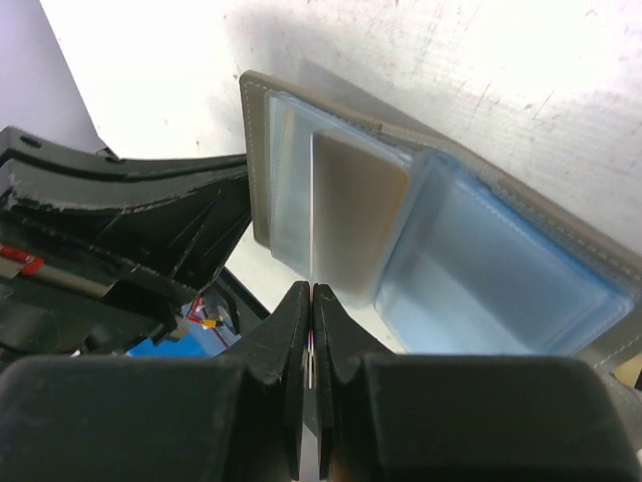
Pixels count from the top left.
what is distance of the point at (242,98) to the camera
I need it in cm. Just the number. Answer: 16.3
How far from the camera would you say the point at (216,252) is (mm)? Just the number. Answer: 208
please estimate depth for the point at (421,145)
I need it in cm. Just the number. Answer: 12.7
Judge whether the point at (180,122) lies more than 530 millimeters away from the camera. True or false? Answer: False.
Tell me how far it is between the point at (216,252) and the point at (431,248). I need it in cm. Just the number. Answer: 11.6
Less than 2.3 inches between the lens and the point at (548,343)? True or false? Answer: False.
